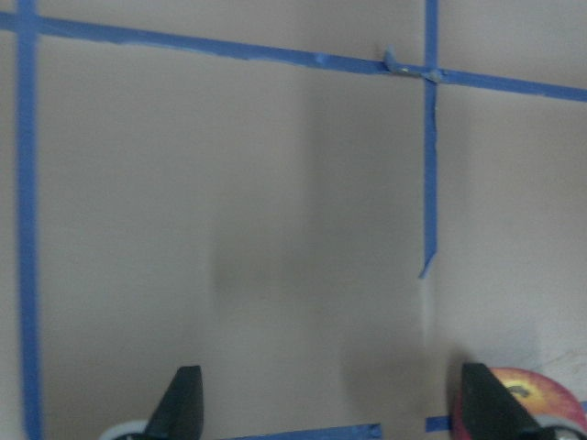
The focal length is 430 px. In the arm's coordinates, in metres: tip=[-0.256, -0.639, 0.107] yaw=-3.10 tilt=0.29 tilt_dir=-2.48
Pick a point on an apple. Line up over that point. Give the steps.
Apple: at (543, 396)
Where the gripper would land: (277, 324)
Error right in the image ≈ 0.181 m
Error up in the image ≈ -0.057 m
Image right, in the arm's axes = (cos(yaw), sin(yaw)) = (cos(-3.10), sin(-3.10)) = (-0.999, -0.042)
Image up, in the arm's axes = (-sin(yaw), cos(yaw)) = (0.042, -0.999)
Move = error right · image right + error up · image up = 0.181 · (-0.999, -0.042) + (-0.057) · (0.042, -0.999) = (-0.183, 0.049) m
Target = tip + move = (-0.256, -0.639) + (-0.183, 0.049) = (-0.439, -0.590) m
Length of the move = √((-0.183)² + 0.049²) = 0.189 m
Lined up before the move (within 0.02 m)? 0.189 ≥ 0.02, so no
